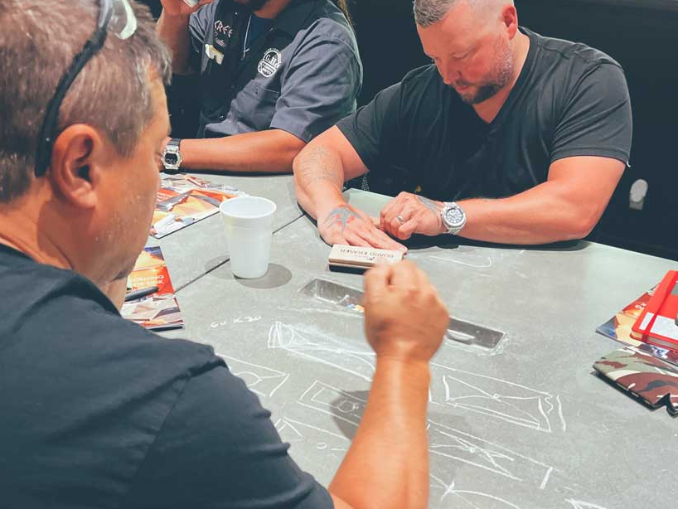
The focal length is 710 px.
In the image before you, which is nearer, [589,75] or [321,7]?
[589,75]

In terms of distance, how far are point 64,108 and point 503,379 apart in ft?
2.44

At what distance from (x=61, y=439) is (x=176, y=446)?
85 mm

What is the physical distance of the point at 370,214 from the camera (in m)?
1.71

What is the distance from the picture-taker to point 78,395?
0.55 metres

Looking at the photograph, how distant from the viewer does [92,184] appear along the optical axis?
69 cm

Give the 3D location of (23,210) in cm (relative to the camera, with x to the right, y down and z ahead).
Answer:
(-29, -4, 65)

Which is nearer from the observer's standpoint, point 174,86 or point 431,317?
point 431,317

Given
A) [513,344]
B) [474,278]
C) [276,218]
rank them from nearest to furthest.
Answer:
[513,344] < [474,278] < [276,218]

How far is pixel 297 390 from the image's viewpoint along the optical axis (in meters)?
1.04

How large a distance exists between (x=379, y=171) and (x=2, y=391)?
67.2 inches

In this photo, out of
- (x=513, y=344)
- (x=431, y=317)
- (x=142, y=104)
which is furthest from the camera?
(x=513, y=344)

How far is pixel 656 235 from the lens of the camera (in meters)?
2.95

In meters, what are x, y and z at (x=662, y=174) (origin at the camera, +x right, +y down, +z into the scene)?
(1.31, -0.32, 2.87)

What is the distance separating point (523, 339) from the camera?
1190 millimetres

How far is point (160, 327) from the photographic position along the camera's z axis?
3.89ft

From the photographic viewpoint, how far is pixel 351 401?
1.02m

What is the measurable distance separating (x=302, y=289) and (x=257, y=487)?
2.52ft

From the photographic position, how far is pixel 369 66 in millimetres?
3461

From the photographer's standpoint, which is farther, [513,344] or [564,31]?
[564,31]

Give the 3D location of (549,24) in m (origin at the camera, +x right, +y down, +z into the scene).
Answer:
(0.87, -0.95, 2.96)

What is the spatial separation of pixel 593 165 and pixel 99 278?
1260 mm

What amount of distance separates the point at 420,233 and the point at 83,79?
1.03 metres
